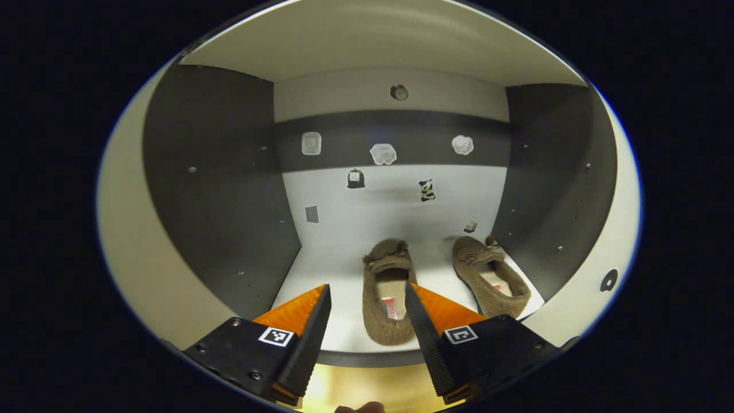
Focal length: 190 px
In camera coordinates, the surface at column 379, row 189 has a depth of 0.356 m.
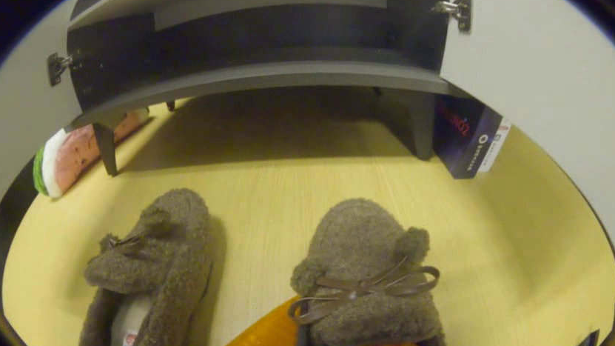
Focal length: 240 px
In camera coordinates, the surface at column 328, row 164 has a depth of 0.291 m.
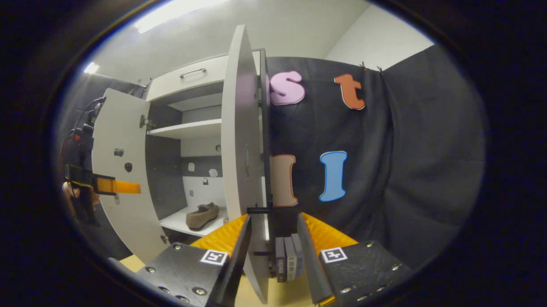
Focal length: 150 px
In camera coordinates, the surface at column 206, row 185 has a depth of 0.682 m.
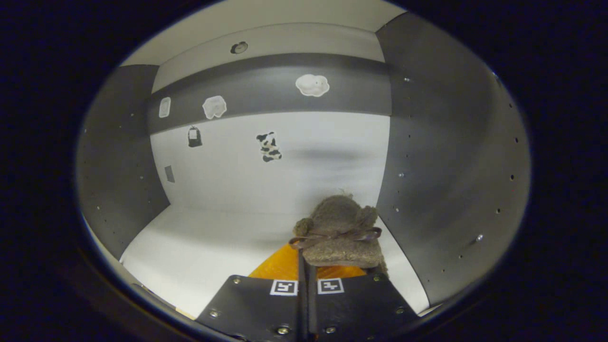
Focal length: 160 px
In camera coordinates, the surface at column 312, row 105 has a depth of 0.205 m.
